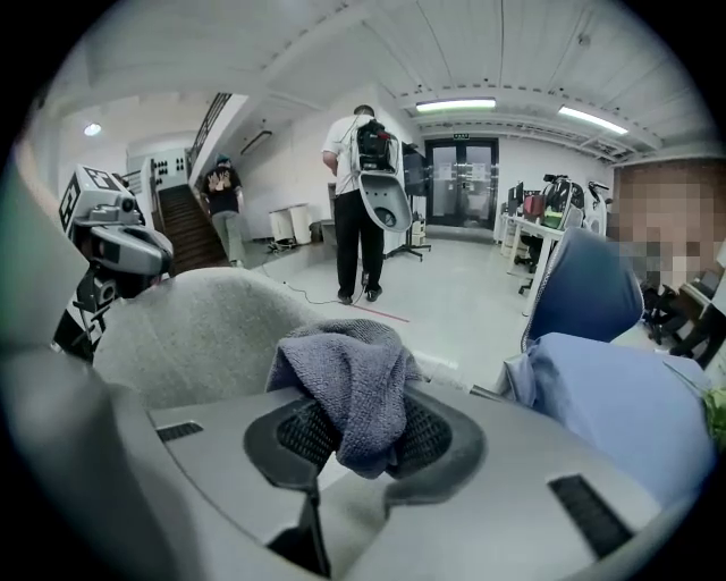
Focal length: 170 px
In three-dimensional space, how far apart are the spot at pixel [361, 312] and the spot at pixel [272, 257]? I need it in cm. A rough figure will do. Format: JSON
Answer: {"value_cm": 184}
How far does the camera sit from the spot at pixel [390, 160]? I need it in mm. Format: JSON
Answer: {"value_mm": 1074}
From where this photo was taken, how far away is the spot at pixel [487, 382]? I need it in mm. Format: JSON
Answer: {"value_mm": 791}
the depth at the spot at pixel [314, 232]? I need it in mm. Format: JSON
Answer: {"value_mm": 3167}
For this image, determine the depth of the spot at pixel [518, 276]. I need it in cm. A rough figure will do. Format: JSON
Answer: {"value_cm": 196}
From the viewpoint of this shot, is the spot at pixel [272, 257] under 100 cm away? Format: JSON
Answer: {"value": false}
